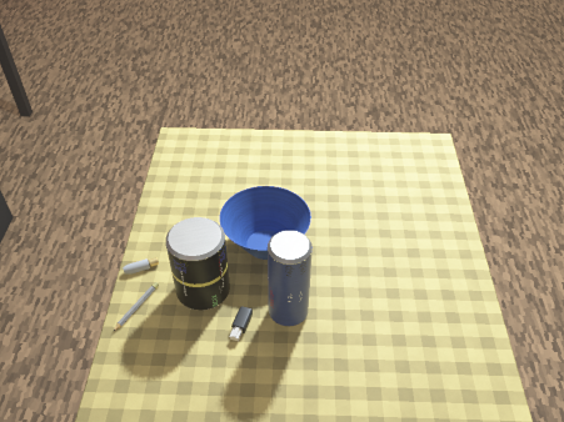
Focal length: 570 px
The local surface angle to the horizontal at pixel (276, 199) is 59°.
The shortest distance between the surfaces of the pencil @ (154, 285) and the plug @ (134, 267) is 2.8 centimetres.
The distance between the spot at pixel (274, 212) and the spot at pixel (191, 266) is 20.2 centimetres.
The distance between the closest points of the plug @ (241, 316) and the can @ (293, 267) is 2.1 centimetres.
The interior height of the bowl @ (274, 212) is 5.8 centimetres.
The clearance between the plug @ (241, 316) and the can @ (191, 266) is 2.8 centimetres.
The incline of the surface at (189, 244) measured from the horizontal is 0°.
